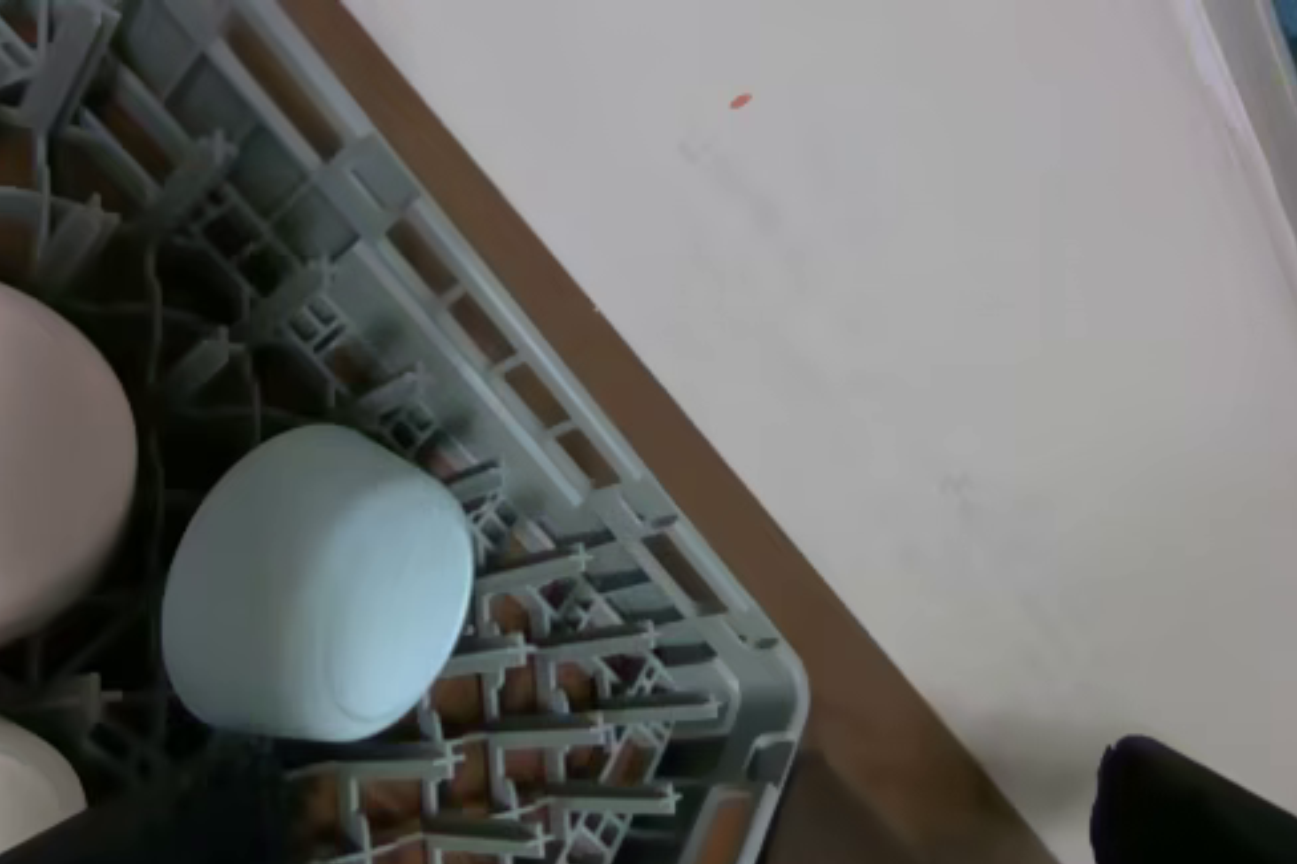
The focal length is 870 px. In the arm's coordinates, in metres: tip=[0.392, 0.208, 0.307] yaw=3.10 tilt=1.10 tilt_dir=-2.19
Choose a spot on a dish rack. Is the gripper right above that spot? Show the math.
Dish rack: at (123, 155)
Going straight down, the gripper lands at: (20, 805)
Offset right in the image ≈ -0.029 m (measured parallel to the ground, though from here the point appears right of the landing spot)
Offset up in the image ≈ 0.253 m
Image right, in the arm's axes = (cos(yaw), sin(yaw)) = (cos(3.10), sin(3.10)) = (-0.999, 0.042)
Image up, in the arm's axes = (-sin(yaw), cos(yaw)) = (-0.042, -0.999)
Move = offset right × image right + offset up × image up = -0.029 × (-0.999, 0.042) + 0.253 × (-0.042, -0.999) = (0.018, -0.254) m
Target = tip + move = (0.392, 0.208) + (0.018, -0.254) = (0.410, -0.046) m
Distance to move = √(0.018² + (-0.254)²) = 0.255 m
Lined up (within 0.02 m)? 0.255 ≥ 0.02, so no
